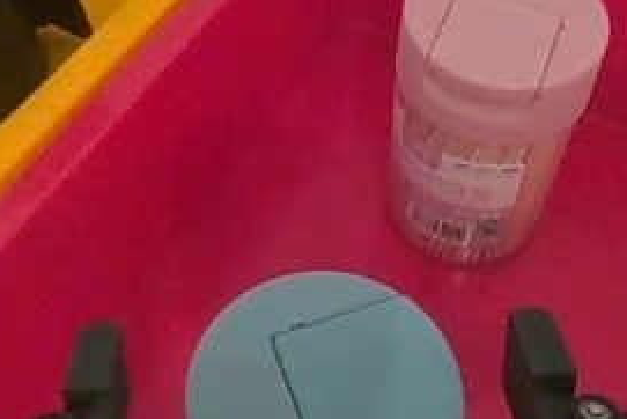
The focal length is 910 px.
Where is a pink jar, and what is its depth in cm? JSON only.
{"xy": [503, 35], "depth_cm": 21.5}
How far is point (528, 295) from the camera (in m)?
0.262
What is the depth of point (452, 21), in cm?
21.8
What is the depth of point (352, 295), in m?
0.170
